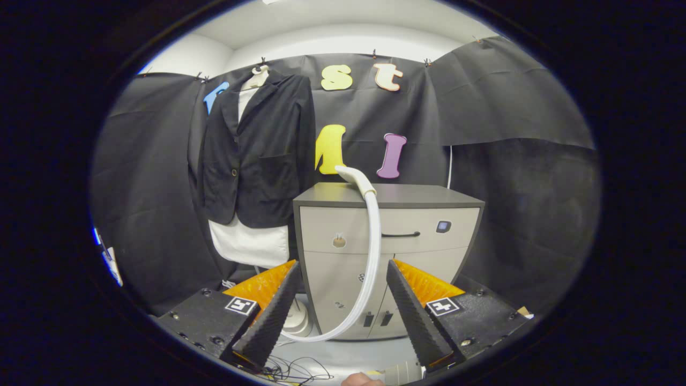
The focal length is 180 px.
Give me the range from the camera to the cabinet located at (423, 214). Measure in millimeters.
410
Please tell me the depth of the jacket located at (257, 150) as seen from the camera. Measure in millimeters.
461
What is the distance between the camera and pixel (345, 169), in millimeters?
561
